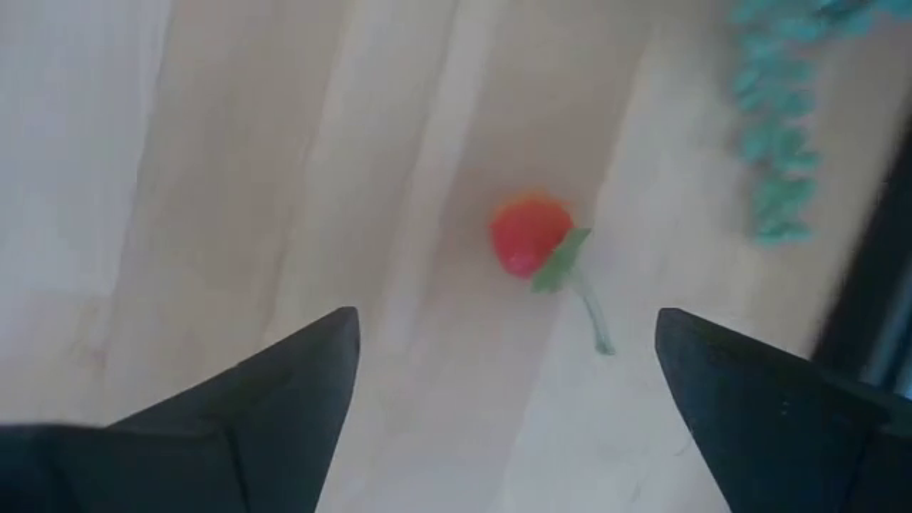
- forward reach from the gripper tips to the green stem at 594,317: 0.050 metres
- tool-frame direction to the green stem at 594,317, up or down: down
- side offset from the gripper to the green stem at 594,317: 0.039 metres right
